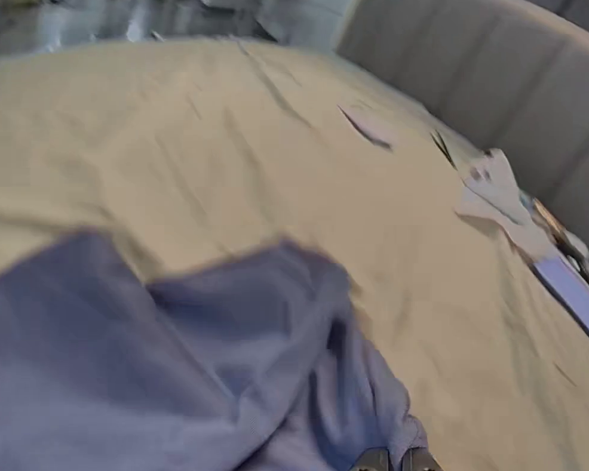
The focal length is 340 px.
The distance from the camera to the spot at (285, 351) is 0.15m.
The distance from the camera to the spot at (174, 214) is 0.26m.
The depth at the spot at (381, 348) is 0.21m.
